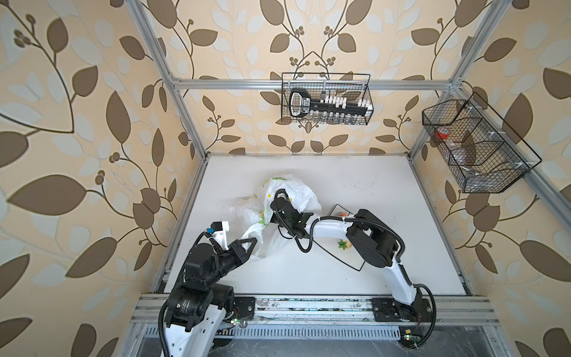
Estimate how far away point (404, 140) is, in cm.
119.2
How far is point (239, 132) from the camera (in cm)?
114.8
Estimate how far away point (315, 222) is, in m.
0.66
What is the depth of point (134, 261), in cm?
75.7
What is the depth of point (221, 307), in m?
0.64
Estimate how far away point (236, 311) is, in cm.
74.2
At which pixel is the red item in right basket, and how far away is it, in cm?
(442, 135), 90.6 cm
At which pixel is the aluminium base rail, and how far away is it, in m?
(276, 317), 0.740 m
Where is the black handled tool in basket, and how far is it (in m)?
(301, 104), 0.859 m
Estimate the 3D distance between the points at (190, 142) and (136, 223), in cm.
53.0
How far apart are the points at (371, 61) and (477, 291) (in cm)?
97.8
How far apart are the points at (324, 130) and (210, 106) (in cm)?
57.4
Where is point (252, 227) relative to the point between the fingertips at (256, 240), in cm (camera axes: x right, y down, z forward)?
-0.9, -4.5, -1.3
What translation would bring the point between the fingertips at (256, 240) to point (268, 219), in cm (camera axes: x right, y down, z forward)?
3.2, -5.6, 5.9
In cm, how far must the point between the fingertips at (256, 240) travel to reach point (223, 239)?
11.0
